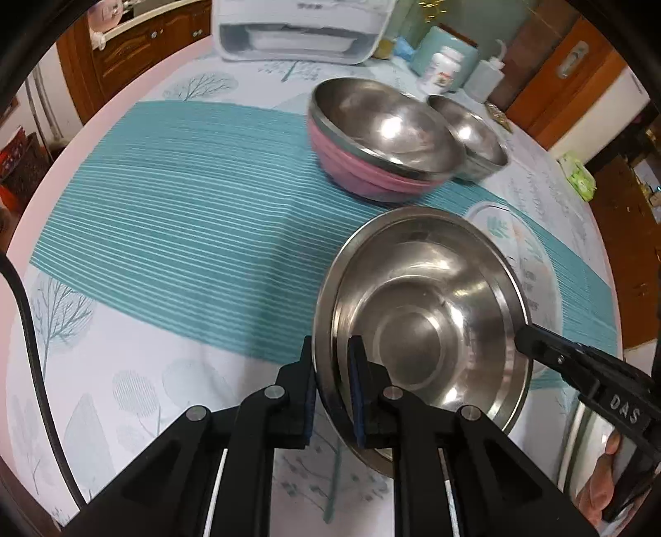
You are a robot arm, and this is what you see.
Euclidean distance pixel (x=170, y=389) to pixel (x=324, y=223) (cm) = 15.4
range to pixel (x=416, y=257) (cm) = 15.3
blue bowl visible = No.
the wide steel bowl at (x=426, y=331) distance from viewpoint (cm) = 16.0
